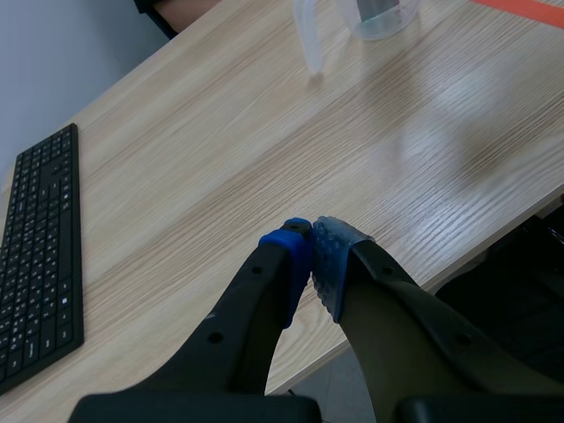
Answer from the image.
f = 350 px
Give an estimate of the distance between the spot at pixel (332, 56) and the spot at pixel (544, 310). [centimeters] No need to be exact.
37
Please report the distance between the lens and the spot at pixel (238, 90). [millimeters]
436
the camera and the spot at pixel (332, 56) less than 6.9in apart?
No
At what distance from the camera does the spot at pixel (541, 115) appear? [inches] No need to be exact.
10
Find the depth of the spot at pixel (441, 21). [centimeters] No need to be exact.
34
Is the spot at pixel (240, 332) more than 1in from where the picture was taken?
Yes
